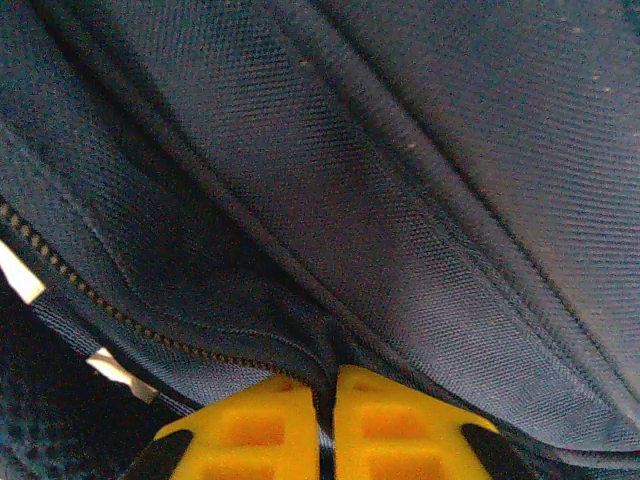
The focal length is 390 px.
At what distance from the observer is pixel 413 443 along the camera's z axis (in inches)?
2.35

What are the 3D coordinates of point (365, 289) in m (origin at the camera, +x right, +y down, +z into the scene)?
(0.010, 0.012, 0.092)

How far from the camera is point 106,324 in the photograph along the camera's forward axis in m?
0.09

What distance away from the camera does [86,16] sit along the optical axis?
0.246ft

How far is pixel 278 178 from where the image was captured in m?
0.08

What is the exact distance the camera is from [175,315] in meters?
0.09

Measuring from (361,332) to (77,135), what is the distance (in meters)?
0.07

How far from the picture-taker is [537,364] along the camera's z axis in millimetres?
95

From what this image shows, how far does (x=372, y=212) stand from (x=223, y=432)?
0.05 metres

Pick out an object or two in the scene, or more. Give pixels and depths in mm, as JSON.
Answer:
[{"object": "student bag", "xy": [400, 200], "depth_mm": 83}]

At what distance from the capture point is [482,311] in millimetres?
91

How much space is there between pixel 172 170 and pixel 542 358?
0.10 metres

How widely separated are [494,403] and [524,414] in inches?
0.40

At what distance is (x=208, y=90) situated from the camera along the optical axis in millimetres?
77

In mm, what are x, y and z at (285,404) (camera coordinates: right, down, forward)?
(-6, 30, 72)
